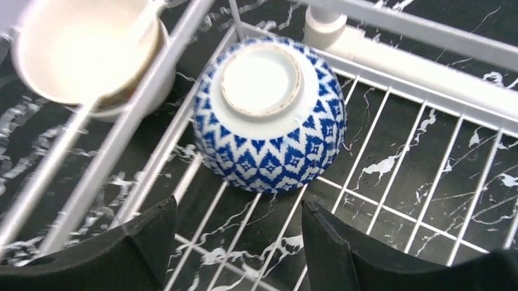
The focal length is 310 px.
Q1. What is the current distance between the fingertips and the dish rack at (x=134, y=104)?
A1. ~8.8 cm

Q2. How far does the hand need to go straight ahead to be even with the upturned blue-white bowl at (x=267, y=118)?
A2. ~5.6 cm

Q3. hmm, the upturned blue-white bowl at (x=267, y=118)... left of my hand or right?
A3. right

